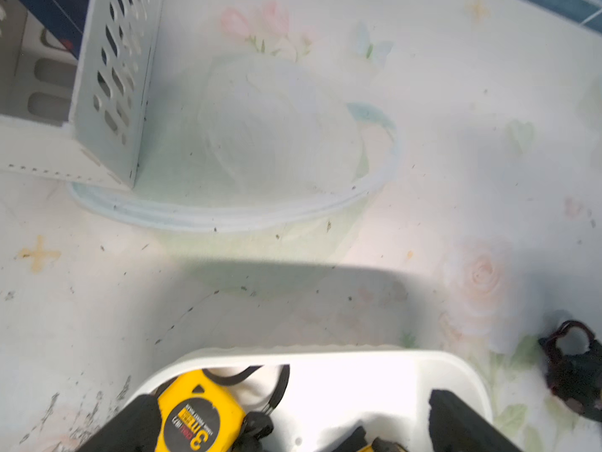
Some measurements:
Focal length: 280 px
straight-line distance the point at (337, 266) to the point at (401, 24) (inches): 9
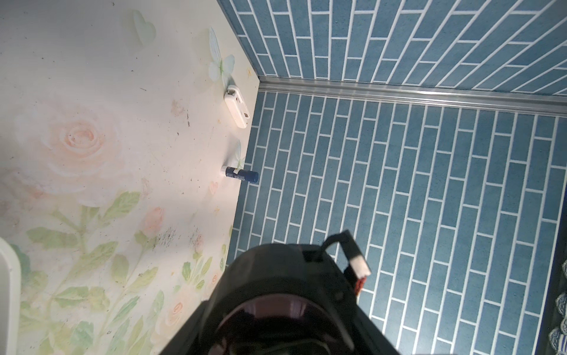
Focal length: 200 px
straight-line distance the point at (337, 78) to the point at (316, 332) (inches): 26
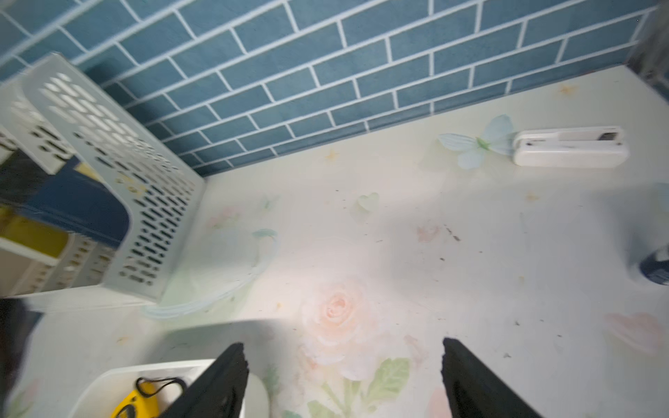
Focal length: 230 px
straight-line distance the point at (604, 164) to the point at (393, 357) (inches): 13
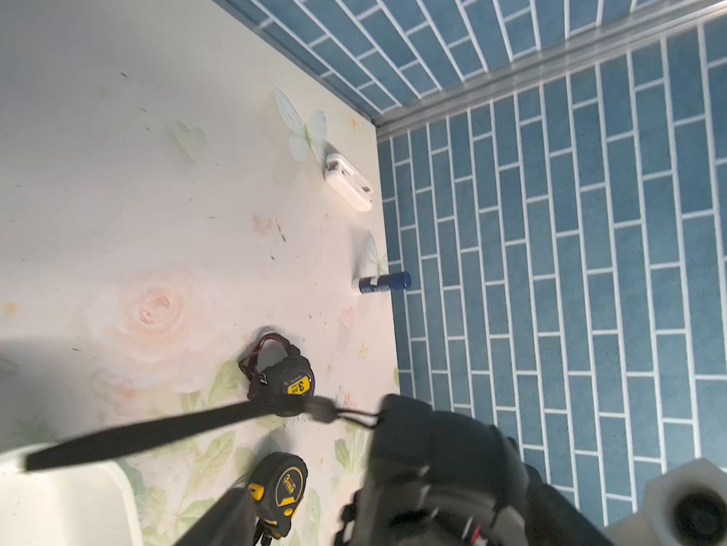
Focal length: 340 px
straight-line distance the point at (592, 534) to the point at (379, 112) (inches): 28
